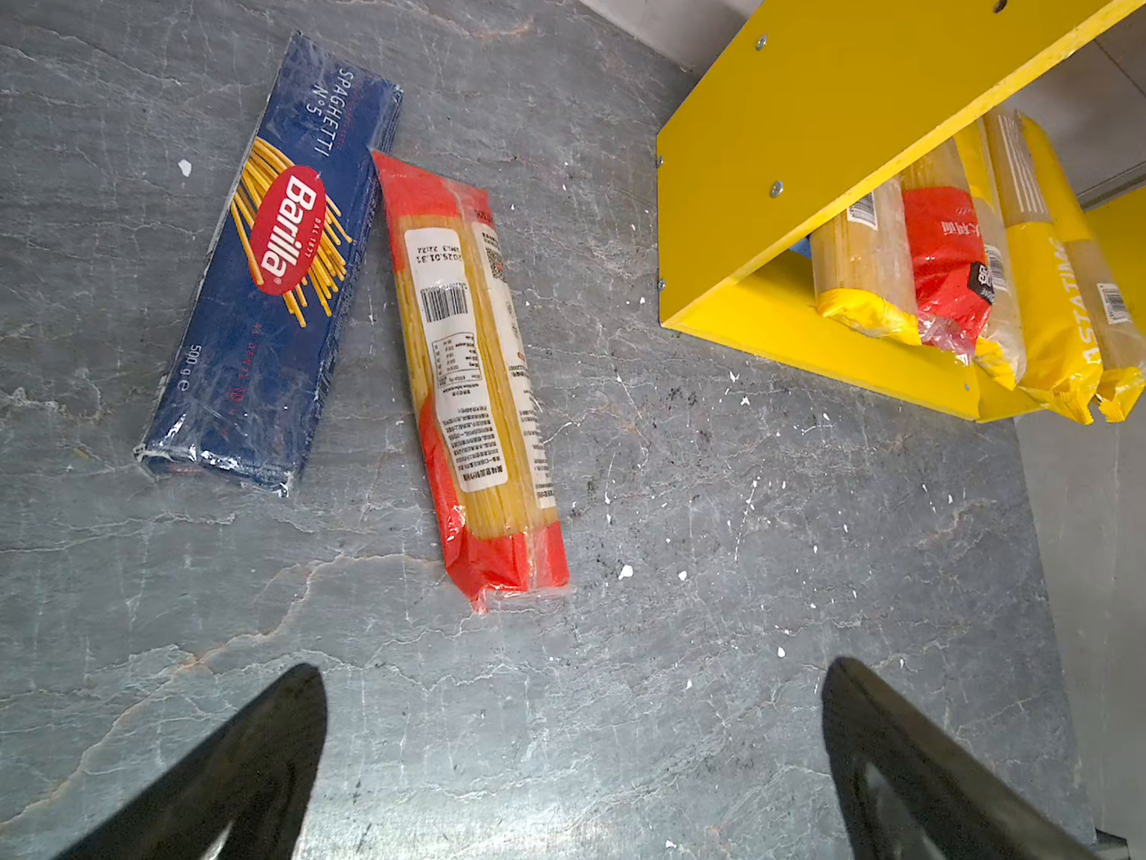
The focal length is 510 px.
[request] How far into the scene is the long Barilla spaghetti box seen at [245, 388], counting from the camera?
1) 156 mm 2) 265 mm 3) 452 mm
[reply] 2)
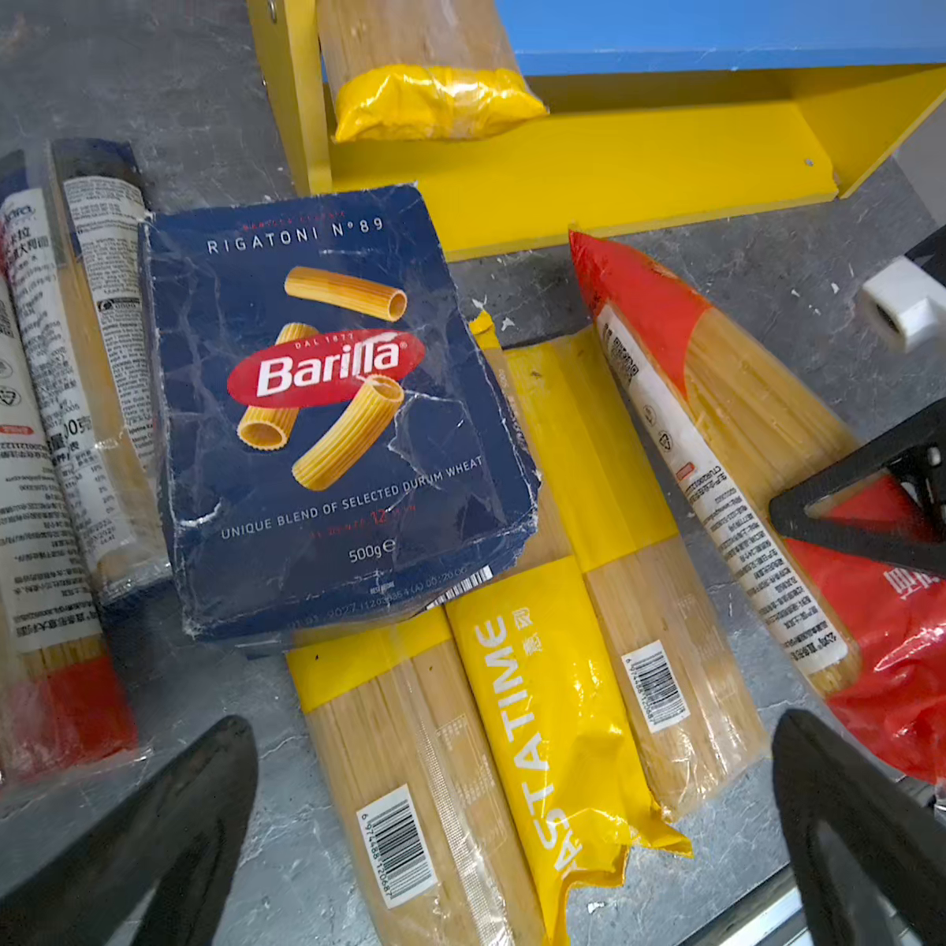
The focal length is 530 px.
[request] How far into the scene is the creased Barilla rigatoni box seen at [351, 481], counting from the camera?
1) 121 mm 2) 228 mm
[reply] 2)
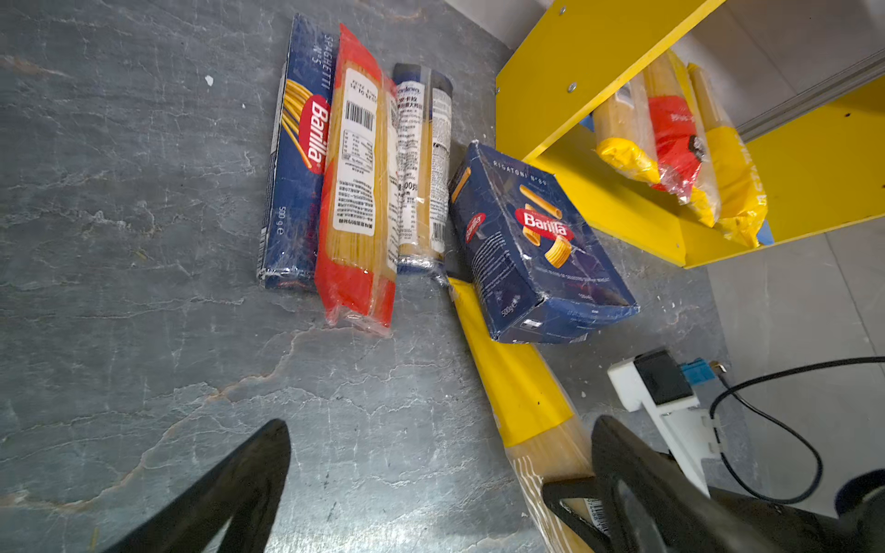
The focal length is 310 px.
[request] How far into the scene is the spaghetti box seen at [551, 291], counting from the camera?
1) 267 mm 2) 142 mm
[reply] 1)
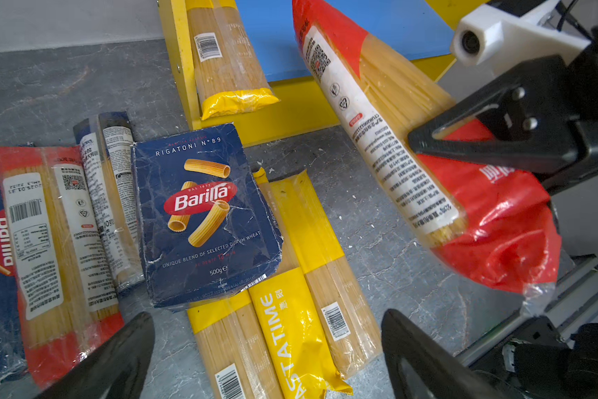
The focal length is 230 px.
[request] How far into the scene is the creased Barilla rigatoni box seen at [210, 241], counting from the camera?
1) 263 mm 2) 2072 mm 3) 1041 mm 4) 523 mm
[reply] 1)
